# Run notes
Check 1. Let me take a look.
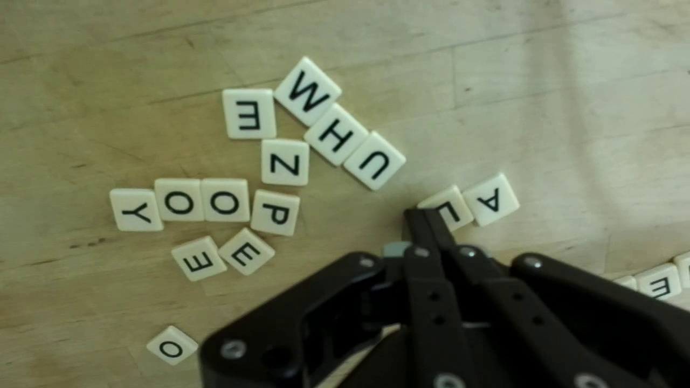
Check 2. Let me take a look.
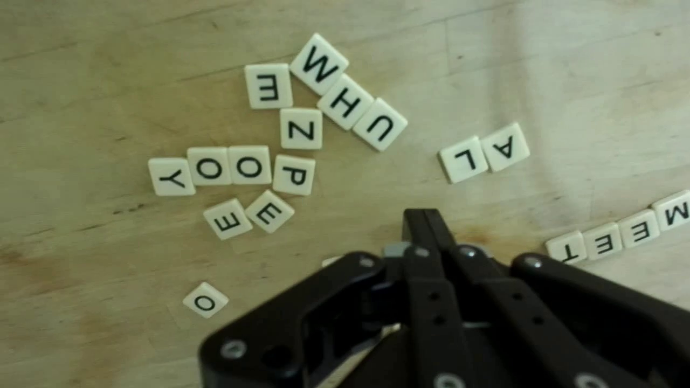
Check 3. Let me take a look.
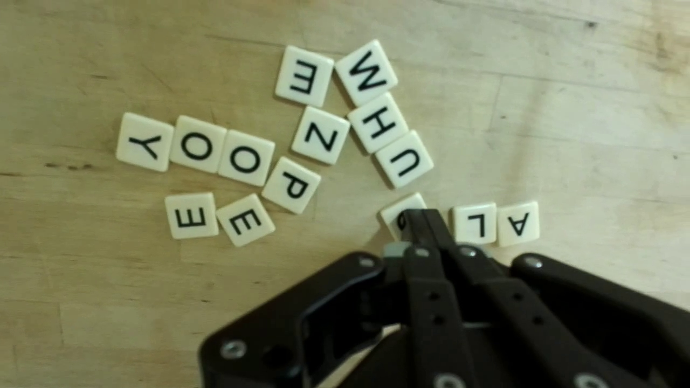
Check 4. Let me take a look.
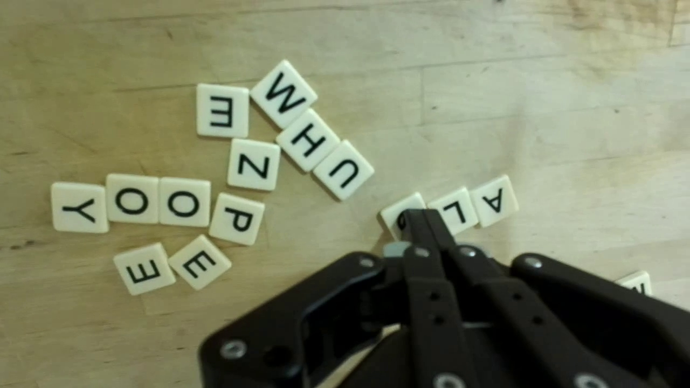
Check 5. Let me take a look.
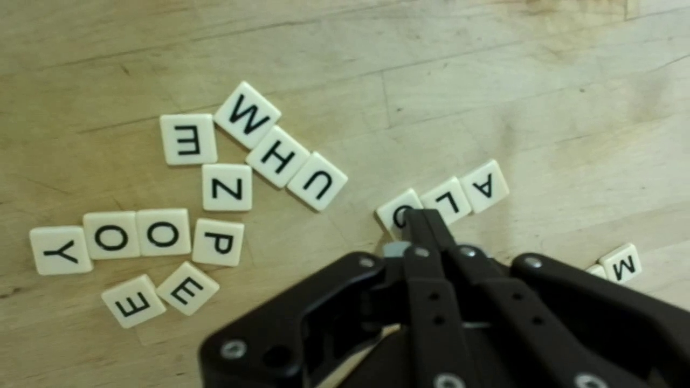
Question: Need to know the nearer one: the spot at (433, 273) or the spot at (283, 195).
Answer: the spot at (433, 273)

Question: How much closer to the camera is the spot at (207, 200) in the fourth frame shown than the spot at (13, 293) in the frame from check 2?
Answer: 66mm

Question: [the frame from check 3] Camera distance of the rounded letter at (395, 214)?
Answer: ~173mm

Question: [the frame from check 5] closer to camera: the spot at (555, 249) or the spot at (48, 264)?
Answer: the spot at (48, 264)

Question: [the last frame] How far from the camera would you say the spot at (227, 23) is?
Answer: ~143mm

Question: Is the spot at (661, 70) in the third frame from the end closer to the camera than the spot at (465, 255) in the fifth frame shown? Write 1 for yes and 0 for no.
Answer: 0

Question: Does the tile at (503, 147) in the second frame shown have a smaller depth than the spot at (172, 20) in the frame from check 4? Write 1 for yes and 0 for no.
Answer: 0

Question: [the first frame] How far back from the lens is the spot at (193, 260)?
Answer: ~176mm

